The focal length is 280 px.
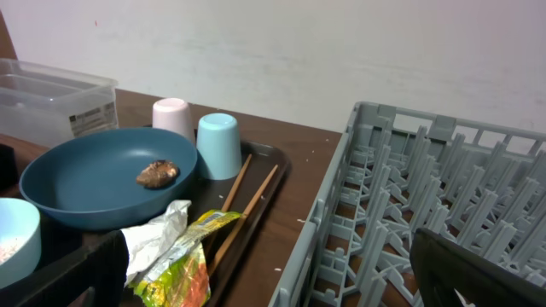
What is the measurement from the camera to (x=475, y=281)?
68 millimetres

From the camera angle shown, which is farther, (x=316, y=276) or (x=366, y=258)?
(x=316, y=276)

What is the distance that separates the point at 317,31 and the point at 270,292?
1.550 feet

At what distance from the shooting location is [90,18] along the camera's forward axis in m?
0.694

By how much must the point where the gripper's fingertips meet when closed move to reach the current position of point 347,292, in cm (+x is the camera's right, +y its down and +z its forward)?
(7.5, 10.0, 17.1)

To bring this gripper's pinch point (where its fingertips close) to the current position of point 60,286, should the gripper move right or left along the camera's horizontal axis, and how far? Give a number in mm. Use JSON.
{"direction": "left", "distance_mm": 47}

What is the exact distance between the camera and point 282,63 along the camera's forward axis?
1.941 ft

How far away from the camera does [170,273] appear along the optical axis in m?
0.235

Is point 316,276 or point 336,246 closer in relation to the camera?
point 316,276

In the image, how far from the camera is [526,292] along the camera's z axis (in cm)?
5.9

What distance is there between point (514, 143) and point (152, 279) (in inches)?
24.24

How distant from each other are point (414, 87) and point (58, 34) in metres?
0.906

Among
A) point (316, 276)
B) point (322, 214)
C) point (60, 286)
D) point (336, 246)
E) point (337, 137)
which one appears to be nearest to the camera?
point (60, 286)

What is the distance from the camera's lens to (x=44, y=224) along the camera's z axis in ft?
1.053

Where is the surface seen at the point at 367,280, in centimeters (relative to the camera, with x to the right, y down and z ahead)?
(9.0, 11.9, 25.5)

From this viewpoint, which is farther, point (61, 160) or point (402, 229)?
point (61, 160)

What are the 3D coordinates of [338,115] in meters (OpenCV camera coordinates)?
(0.147, -0.080, 0.602)

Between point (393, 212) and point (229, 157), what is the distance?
23.9 centimetres

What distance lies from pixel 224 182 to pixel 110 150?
0.186m

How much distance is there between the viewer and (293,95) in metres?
0.616

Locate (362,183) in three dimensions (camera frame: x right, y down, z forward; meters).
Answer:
(0.138, 0.047, 0.417)

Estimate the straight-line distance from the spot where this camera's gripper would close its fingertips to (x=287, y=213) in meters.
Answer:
0.281

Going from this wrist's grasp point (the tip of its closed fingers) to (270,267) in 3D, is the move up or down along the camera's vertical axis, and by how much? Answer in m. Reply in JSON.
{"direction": "down", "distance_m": 0.088}

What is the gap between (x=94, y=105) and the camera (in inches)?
18.33

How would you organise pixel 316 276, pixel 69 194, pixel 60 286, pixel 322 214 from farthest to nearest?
pixel 69 194 → pixel 316 276 → pixel 322 214 → pixel 60 286

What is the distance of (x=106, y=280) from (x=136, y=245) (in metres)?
0.206

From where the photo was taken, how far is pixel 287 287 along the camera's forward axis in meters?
0.166
